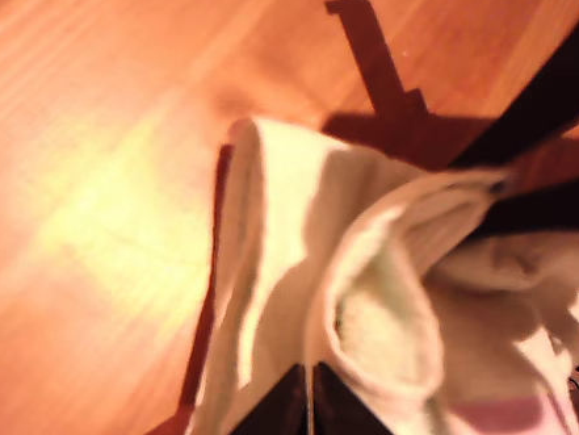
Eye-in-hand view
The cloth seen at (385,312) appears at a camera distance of 14.2cm.
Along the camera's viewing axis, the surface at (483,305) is 17.0cm out.
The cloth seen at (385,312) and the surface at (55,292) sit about 8.8cm from each other.
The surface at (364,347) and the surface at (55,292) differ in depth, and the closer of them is the surface at (364,347).
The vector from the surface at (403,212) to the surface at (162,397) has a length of 8.4cm.
